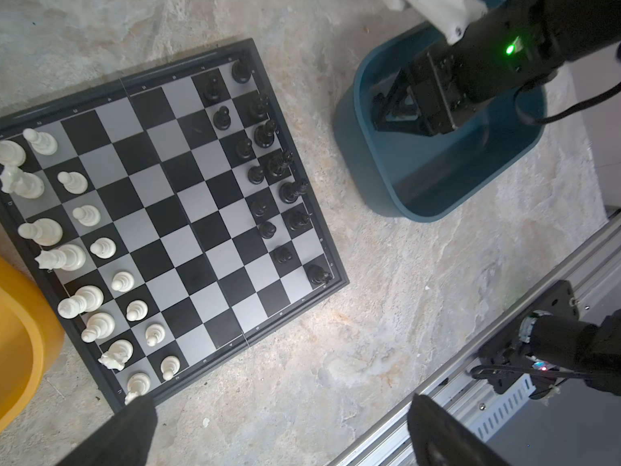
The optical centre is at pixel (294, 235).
(1) Using a camera-centered coordinate system with x right, y up, z backward, where is the pawn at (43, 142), in cm?
Solution: [-17.8, 7.8, -20.2]
